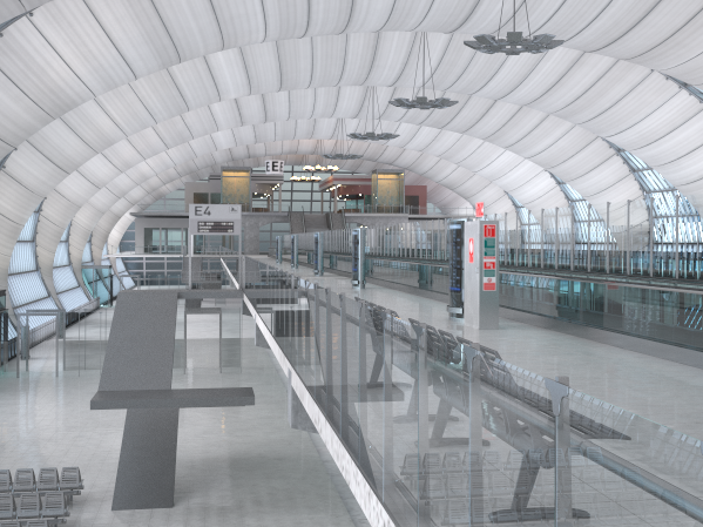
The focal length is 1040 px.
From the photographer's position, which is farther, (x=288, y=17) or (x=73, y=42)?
(x=288, y=17)

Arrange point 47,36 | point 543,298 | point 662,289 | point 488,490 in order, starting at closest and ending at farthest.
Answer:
point 488,490 < point 662,289 < point 543,298 < point 47,36

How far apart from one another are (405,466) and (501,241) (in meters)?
21.3

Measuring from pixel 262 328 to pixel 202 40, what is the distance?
2939 cm

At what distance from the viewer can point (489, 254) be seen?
1725 cm

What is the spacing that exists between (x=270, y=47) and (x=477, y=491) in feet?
194

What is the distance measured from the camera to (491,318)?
1727 cm

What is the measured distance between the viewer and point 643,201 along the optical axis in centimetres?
1726

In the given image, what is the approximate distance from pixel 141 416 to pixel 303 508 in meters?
6.69

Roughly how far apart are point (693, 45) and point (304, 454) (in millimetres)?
29208

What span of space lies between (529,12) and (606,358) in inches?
1468

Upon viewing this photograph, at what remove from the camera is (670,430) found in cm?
212

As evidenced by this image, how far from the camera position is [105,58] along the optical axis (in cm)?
4450

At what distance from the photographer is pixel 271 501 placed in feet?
85.7

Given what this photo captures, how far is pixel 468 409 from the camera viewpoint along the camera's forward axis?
3.82m

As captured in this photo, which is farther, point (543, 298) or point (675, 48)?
point (675, 48)

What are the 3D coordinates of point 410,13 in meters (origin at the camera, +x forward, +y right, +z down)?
(47.65, 2.71, -11.52)

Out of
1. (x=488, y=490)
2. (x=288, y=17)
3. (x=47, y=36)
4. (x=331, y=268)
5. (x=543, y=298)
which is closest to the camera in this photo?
(x=488, y=490)

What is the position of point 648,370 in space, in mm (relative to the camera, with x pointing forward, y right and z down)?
(11648, 3374, 1216)

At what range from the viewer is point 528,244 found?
23.6 metres

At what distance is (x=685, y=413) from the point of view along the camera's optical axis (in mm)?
8664

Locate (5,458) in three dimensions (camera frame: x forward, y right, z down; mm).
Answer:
(31819, -10202, 5754)

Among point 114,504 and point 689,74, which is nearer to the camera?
point 114,504
